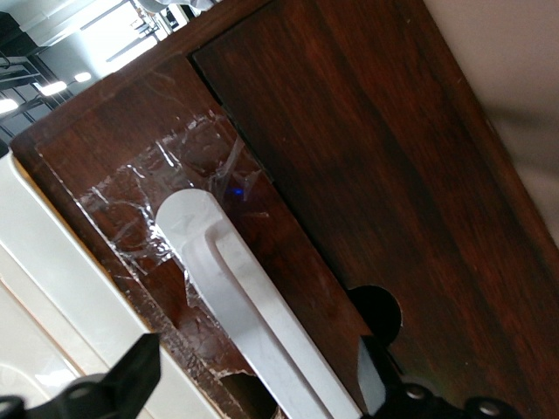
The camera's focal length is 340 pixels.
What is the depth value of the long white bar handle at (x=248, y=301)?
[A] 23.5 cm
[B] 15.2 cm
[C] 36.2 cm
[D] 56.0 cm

B

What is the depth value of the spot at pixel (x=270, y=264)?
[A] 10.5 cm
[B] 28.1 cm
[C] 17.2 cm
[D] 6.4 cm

C

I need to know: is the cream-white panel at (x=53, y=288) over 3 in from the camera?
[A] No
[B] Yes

B

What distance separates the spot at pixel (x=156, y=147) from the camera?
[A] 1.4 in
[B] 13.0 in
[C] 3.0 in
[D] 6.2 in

D

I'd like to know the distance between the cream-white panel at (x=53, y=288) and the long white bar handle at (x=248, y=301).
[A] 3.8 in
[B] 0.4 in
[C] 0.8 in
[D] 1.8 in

A

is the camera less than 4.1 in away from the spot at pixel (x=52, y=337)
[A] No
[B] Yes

A

